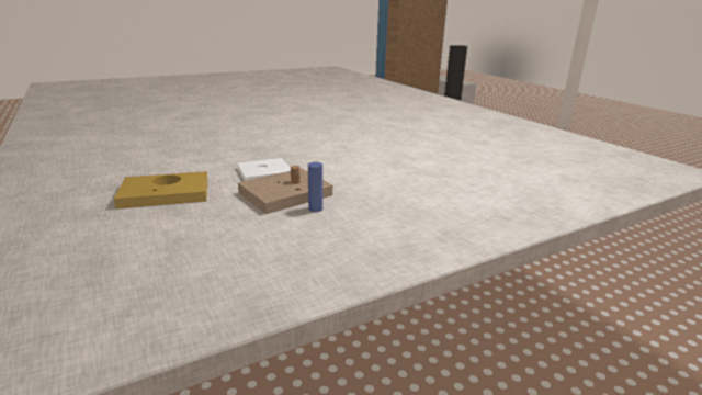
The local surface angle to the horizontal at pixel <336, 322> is 90°.
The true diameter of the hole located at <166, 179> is 43 millimetres.
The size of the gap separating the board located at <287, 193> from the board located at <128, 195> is 47 millimetres.
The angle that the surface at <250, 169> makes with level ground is 1°.
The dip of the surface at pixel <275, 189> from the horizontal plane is 0°.
